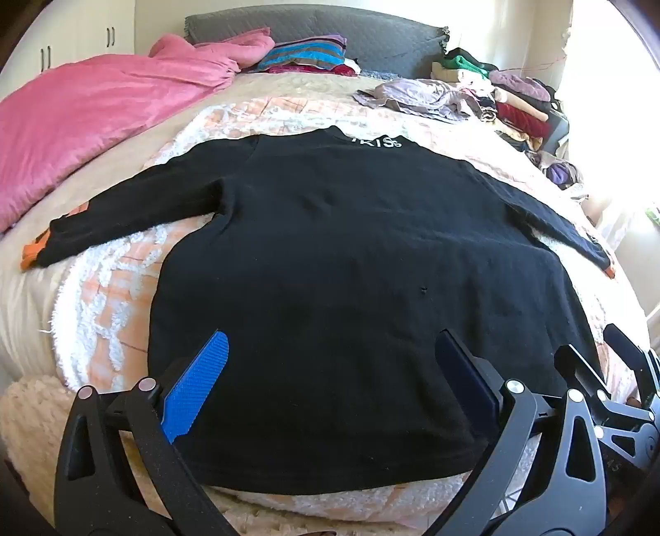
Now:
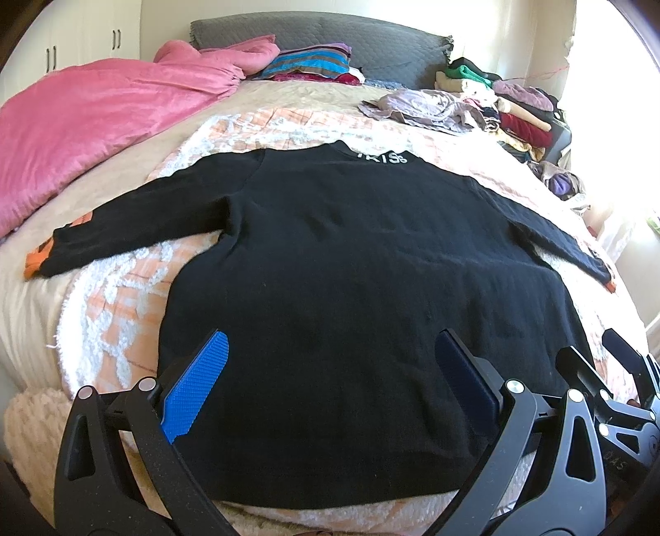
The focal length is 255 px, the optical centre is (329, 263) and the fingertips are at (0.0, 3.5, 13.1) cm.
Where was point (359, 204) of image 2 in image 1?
[353, 185]
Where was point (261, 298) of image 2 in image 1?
[252, 275]
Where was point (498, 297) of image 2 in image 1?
[495, 275]
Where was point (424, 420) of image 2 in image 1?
[420, 399]
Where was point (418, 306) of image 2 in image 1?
[412, 281]
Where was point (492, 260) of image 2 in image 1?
[488, 239]
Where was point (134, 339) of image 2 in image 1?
[127, 320]
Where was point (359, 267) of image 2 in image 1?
[352, 244]
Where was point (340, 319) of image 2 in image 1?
[332, 295]
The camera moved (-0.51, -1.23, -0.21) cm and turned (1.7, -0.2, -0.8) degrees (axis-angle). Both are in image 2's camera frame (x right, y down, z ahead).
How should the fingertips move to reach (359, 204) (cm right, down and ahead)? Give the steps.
Match in image 1: (353, 185)
Lens distortion: too large to triangulate
Depth ≈ 28.7 cm
Right of the camera ≈ 3.5 cm
Down from the camera ≈ -6.8 cm
From the fingertips = (right, down, depth) - fingertips = (3.5, -6.8, 28.7) - (0.0, 3.5, 13.1) = (3.5, -10.3, 15.6) cm
Is that point where the fingertips would close? no
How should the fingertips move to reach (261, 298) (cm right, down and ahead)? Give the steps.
Match in image 1: (252, 275)
Lens distortion: too large to triangulate
Depth ≈ 16.7 cm
Right of the camera ≈ -4.6 cm
Down from the camera ≈ 2.4 cm
From the fingertips = (right, down, depth) - fingertips = (-4.6, 2.4, 16.7) - (0.0, 3.5, 13.1) = (-4.6, -1.1, 3.6) cm
Is that point where the fingertips would close? no
